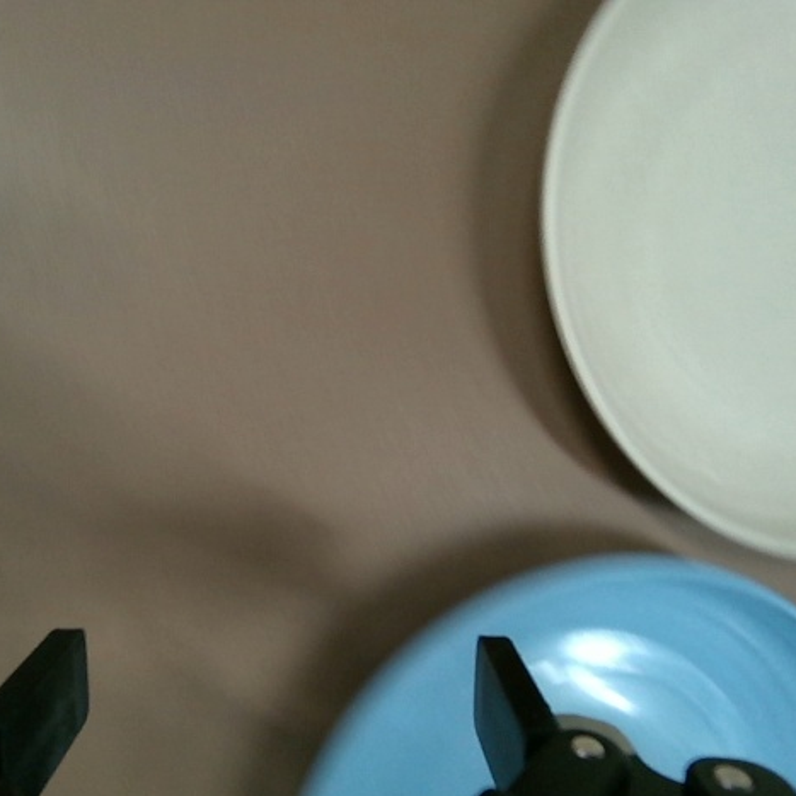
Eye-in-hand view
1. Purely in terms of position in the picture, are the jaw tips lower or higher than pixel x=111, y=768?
The jaw tips are higher in the picture.
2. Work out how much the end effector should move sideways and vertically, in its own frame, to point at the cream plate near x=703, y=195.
Shift 0.133 m right and 0.129 m up.
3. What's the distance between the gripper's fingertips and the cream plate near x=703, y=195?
The cream plate near x=703, y=195 is 0.195 m away.
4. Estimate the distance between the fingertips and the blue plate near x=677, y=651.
Approximately 0.137 m.
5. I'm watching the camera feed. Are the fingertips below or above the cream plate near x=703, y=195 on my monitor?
In the picture, the fingertips are below the cream plate near x=703, y=195.
